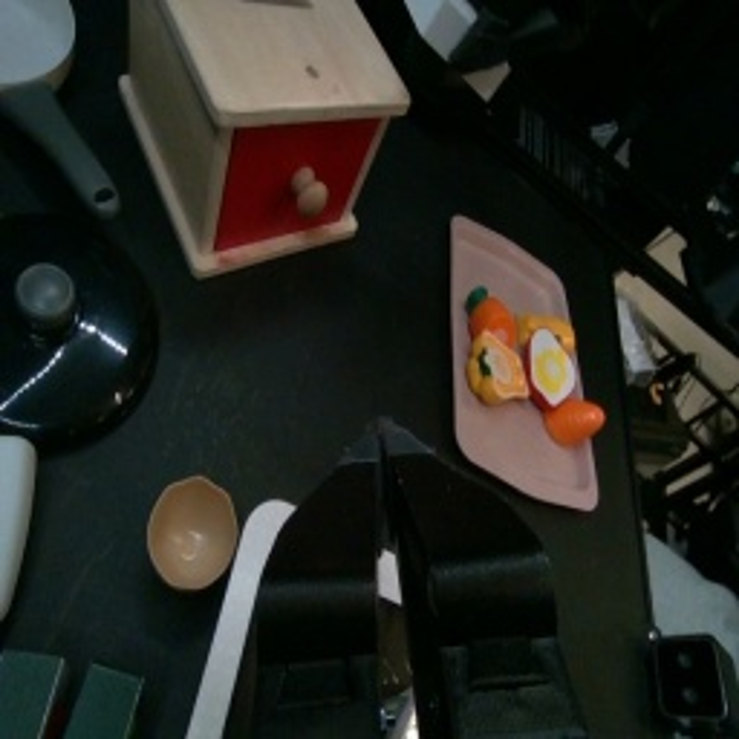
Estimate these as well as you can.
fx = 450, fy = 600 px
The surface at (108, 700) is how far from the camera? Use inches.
The surface at (108, 700) appears at a camera distance of 7.7 in.
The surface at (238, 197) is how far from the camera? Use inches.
The surface at (238, 197) appears at a camera distance of 12.2 in.
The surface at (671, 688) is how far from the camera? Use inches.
The surface at (671, 688) appears at a camera distance of 13.7 in.
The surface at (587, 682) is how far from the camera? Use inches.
The surface at (587, 682) appears at a camera distance of 13.3 in.
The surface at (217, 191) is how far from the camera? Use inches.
The surface at (217, 191) appears at a camera distance of 11.6 in.
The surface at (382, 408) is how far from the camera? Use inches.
The surface at (382, 408) appears at a camera distance of 14.1 in.
